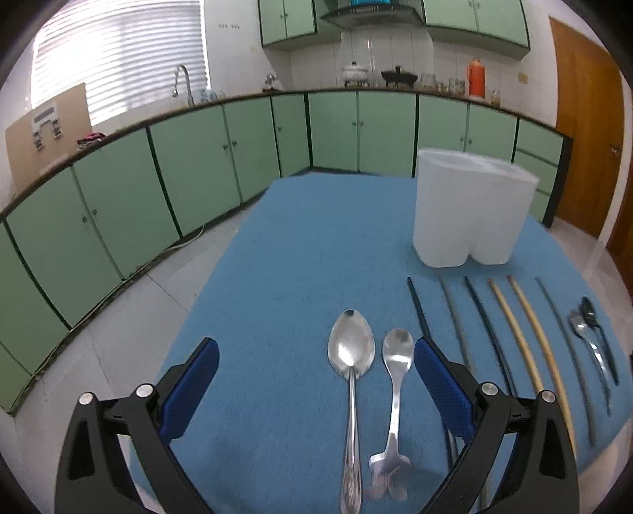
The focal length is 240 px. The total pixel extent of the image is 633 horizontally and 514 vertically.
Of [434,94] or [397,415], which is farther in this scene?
[434,94]

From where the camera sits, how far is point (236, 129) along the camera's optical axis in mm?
1285

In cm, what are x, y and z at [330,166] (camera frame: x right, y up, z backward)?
(11.7, 91.9, -203.0)

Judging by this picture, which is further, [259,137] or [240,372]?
[259,137]

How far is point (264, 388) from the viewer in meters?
0.170

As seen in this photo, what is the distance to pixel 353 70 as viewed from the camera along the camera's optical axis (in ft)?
4.908

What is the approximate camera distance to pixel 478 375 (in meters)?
0.155

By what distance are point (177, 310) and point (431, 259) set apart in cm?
100.8

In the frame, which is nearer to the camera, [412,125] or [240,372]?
[240,372]

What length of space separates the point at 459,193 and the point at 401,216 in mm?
159

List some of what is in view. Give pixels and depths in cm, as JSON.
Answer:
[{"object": "blue table", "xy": [301, 253], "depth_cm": 29.8}, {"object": "small steel spoon", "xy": [397, 367], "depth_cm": 17.4}, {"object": "white two-compartment holder", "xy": [471, 209], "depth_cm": 20.9}, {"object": "large steel spoon", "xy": [351, 363], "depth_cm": 17.6}]

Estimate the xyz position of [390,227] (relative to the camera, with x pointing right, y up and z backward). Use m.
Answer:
(0.105, 0.061, -0.331)

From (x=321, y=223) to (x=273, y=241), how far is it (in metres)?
0.077

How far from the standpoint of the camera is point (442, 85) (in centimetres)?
121.5

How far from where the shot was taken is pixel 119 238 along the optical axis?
929mm

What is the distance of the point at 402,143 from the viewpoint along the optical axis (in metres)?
1.552

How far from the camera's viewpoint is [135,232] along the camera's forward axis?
100.2 cm

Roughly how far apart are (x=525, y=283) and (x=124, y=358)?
121.8 cm
